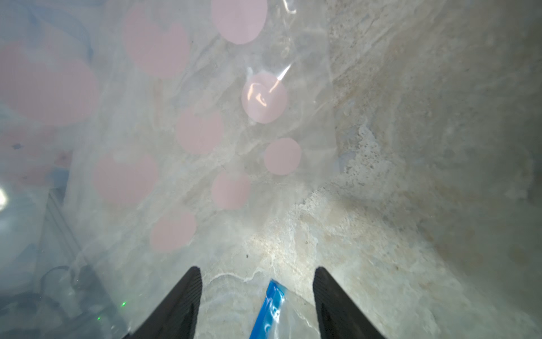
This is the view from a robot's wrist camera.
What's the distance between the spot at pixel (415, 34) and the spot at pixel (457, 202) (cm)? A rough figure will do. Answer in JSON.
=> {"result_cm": 10}
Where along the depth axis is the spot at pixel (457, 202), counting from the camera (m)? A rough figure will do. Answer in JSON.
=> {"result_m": 0.12}
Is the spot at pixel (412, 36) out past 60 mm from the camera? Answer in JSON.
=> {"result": true}
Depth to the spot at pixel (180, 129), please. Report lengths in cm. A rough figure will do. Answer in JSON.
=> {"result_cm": 22}
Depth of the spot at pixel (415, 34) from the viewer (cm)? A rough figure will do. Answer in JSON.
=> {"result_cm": 12}
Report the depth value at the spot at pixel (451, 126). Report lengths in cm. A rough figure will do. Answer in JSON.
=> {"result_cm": 12}
